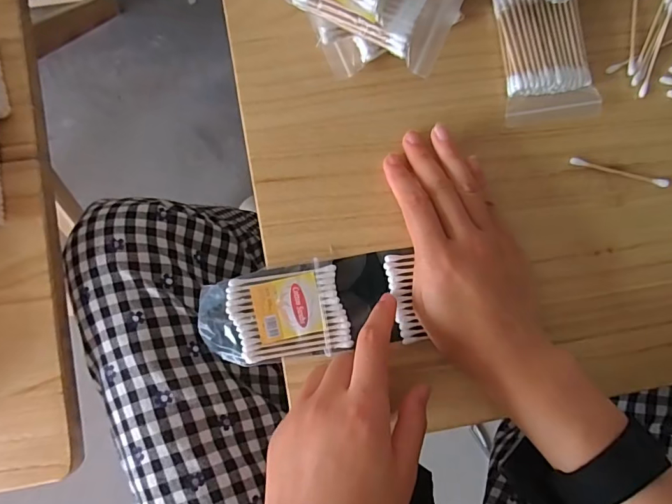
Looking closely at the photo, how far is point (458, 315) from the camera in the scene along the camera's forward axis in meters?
0.26

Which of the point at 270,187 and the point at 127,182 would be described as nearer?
the point at 270,187

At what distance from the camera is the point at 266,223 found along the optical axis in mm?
306

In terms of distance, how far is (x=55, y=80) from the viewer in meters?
0.82

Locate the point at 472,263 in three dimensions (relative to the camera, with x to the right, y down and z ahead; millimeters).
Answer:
(81, 7, 258)

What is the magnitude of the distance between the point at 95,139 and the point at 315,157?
0.71m

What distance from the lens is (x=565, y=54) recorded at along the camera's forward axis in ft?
0.96

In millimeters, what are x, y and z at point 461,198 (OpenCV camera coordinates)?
(79, -34, 275)

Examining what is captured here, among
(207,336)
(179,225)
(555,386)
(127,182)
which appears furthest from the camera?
(127,182)

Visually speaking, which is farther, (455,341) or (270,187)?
(270,187)

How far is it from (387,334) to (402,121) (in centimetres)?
14.9

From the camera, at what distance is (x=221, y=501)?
0.946 feet

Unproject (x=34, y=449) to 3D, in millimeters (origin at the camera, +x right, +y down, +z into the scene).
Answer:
(-196, 129, 303)

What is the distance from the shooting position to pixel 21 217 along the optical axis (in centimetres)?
31.2

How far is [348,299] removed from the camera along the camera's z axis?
0.30 meters

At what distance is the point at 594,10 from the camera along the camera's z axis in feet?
1.02

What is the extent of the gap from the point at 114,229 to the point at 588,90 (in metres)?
0.35

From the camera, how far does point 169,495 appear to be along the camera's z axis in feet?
0.95

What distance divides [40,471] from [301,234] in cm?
22.9

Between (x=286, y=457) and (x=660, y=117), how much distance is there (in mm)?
337

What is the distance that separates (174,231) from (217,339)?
0.10 meters

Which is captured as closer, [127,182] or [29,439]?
[29,439]

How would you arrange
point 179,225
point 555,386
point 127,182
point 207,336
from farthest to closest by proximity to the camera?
1. point 127,182
2. point 179,225
3. point 207,336
4. point 555,386
